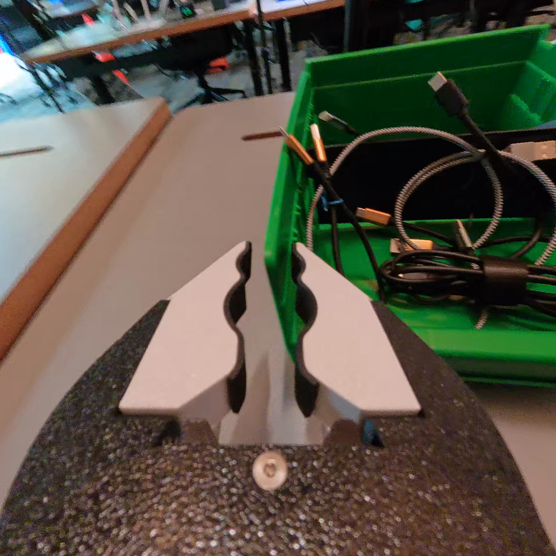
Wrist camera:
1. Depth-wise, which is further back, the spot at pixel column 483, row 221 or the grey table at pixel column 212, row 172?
The grey table at pixel column 212, row 172 sits farther back.
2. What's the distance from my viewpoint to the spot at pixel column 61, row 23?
Estimated at 304.6 cm.
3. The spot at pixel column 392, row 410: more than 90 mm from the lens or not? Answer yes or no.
no
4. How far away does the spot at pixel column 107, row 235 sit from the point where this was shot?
32.4 cm.
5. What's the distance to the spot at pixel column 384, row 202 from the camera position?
24.0 cm.
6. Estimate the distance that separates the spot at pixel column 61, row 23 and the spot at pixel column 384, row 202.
I'd say 464.0 cm.
